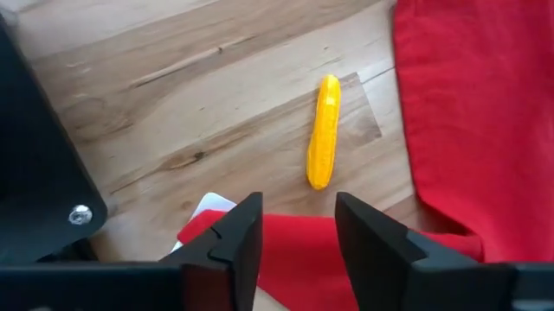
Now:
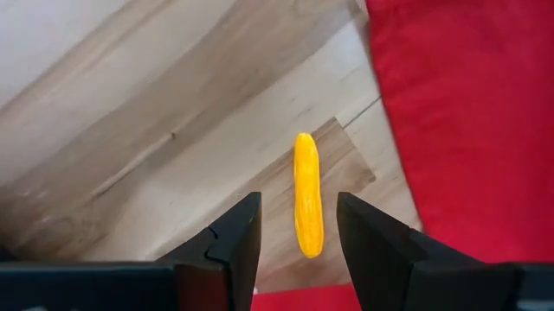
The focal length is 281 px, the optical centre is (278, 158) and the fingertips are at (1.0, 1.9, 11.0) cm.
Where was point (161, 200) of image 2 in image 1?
[193, 105]
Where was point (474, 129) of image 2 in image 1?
[467, 114]
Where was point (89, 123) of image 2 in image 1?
[152, 20]
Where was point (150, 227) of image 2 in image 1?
[175, 129]
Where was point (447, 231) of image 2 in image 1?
[436, 199]
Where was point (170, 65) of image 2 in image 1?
out of view
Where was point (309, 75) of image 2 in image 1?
[343, 32]
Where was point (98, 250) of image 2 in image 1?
[119, 138]
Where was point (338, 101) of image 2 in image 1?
[361, 60]
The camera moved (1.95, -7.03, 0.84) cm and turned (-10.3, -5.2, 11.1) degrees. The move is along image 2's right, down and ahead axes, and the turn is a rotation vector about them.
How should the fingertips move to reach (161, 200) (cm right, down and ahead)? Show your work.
In image 1: (193, 105)
Lens distortion: small
With the camera's turn undone = (193, 105) rotated by (10.3, 5.2, -11.1) degrees = (203, 68)
Shift in y = 68 − 200 = -132 px
Pixels from centre = 68 − 158 = -90 px
Depth = (focal length × move down − pixels from centre × move ahead) / shift = (281 × (-7.03) − (-90) × 0.84) / (-132) = (-1975.43 − (-75.6)) / (-132) = -1899.83 / (-132) = 14.4 cm
Right of the camera = (x − centre x) × depth / focal length = (161 − 278) × 14.4 / 281 = -6.0 cm
Down from the camera = (y − centre y) × depth / focal length = (200 − 158) × 14.4 / 281 = 2.2 cm
Offset = (right, down, depth) − fingertips = (-6.0, 2.2, 14.4) − (1.0, 1.9, 11.0) = (-7.0, 0.3, 3.4) cm
Is that point where the fingertips would close? no
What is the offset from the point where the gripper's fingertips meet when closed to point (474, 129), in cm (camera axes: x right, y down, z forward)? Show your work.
In image 1: (467, 114)
Lens distortion: small
With the camera's turn undone = (467, 114) rotated by (10.3, 5.2, -11.1) degrees = (501, 11)
Shift in y = 11 − 129 = -118 px
Pixels from centre = 11 − 158 = -147 px
Depth = (focal length × move down − pixels from centre × move ahead) / shift = (281 × (-7.03) − (-147) × 0.84) / (-118) = (-1975.43 − (-123.48)) / (-118) = -1851.95 / (-118) = 15.7 cm
Right of the camera = (x − centre x) × depth / focal length = (474 − 278) × 15.7 / 281 = 11.0 cm
Down from the camera = (y − centre y) × depth / focal length = (129 − 158) × 15.7 / 281 = -1.6 cm
Offset = (right, down, depth) − fingertips = (11.0, -1.6, 15.7) − (1.0, 1.9, 11.0) = (10.0, -3.5, 4.7) cm
Is that point where the fingertips would close? no
